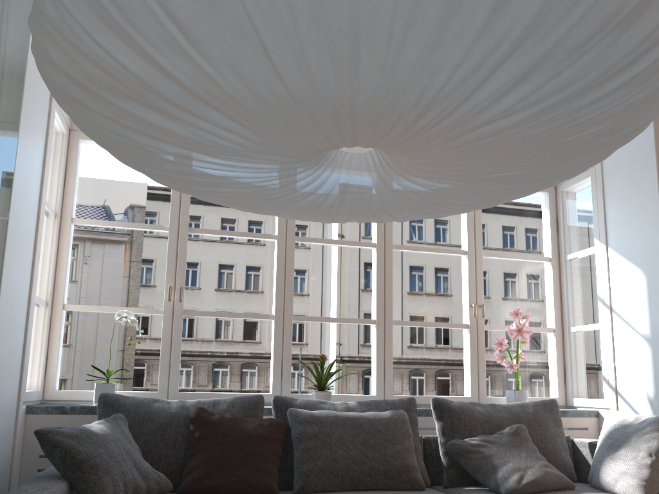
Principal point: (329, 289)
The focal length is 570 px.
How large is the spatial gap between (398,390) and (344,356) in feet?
19.7

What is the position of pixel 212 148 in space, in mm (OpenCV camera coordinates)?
(-257, -312, 1253)

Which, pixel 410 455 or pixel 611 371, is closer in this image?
pixel 410 455

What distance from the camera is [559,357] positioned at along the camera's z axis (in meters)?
4.13

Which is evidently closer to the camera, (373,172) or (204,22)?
(204,22)

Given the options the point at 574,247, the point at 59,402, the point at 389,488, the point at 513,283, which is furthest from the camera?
the point at 513,283

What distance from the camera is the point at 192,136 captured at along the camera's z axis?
3.96 feet

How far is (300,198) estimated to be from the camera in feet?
5.18

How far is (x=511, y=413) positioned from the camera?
3.28m

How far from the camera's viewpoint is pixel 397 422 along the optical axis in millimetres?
2961

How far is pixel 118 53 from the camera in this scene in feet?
3.30

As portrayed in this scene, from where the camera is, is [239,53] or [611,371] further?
[611,371]

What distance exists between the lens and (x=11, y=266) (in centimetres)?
255

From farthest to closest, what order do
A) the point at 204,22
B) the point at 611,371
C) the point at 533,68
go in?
the point at 611,371
the point at 533,68
the point at 204,22

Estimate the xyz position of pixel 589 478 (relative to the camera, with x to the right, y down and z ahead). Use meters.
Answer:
(1.38, 1.00, 3.01)

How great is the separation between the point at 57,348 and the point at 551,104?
308cm

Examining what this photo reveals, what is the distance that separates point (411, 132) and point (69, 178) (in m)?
2.93

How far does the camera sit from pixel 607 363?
3717mm

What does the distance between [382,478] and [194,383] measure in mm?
57057

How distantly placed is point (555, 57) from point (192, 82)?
0.63 metres

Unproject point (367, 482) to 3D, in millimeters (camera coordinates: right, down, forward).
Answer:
(184, 926, 2738)

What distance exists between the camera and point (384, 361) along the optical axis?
12.5ft

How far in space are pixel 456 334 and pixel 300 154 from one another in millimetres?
52476
